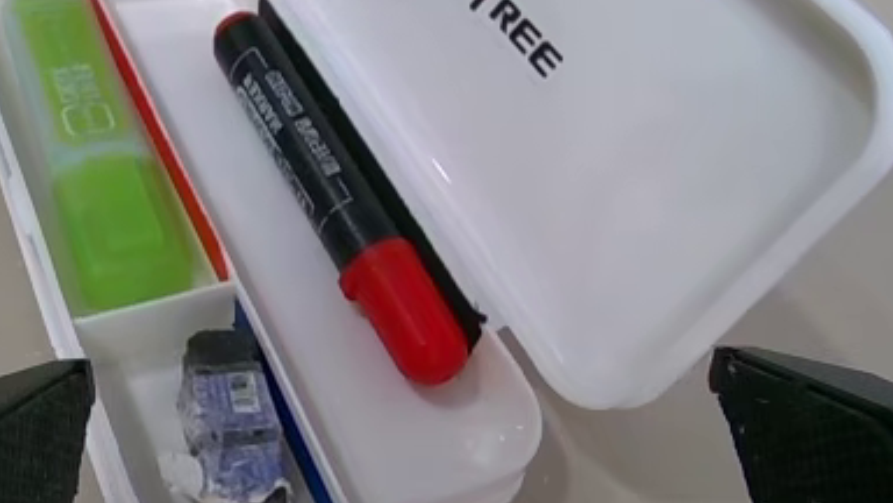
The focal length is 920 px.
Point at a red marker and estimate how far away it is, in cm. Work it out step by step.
Pixel: (384, 275)
Edges: (309, 218), (363, 182)
Size in pixels = √((363 - 309)² + (218 - 182)²) = 65 px
Physical size ≈ 1.6 cm
Distance = focal length × physical size / size in pixels = 920 × 1.6 / 65 = 22.6 cm
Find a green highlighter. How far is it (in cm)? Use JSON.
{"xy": [117, 206], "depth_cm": 21.1}
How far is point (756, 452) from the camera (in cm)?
9.4
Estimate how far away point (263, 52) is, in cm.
25.0
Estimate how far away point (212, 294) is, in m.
0.201
